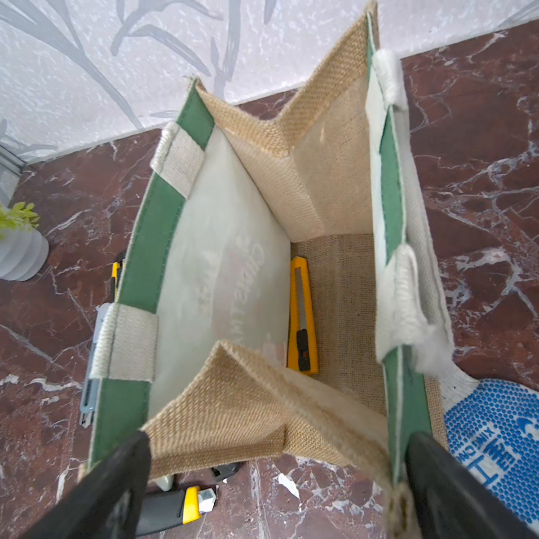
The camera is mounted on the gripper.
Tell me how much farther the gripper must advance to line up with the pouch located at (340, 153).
19.1 cm
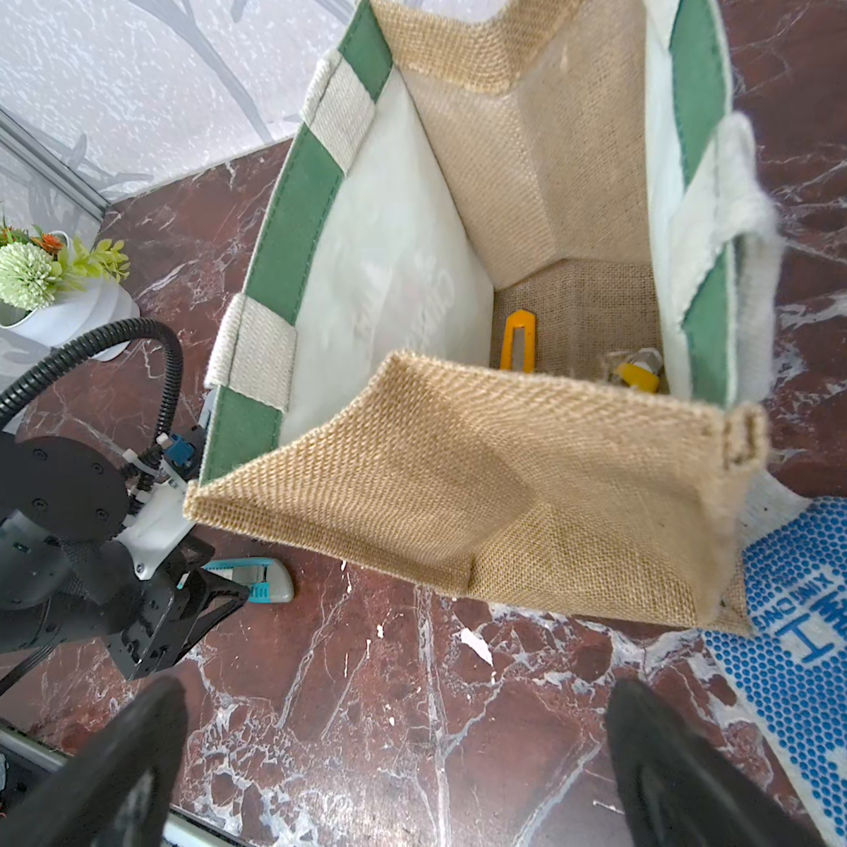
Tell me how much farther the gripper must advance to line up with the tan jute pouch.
14.2 cm
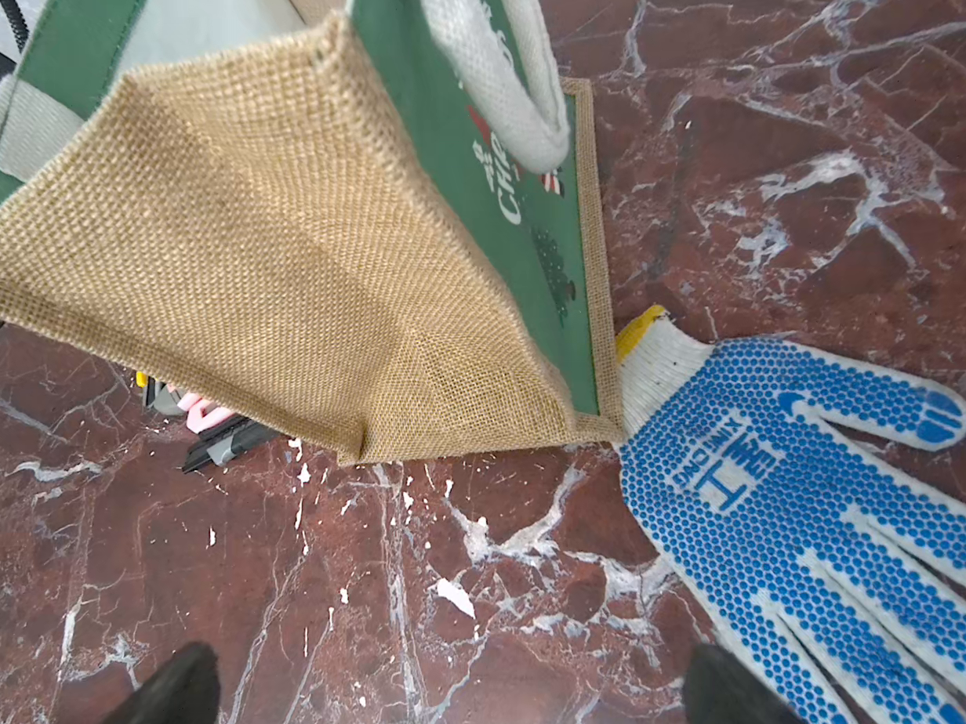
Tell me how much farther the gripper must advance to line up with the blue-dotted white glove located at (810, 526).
13.1 cm
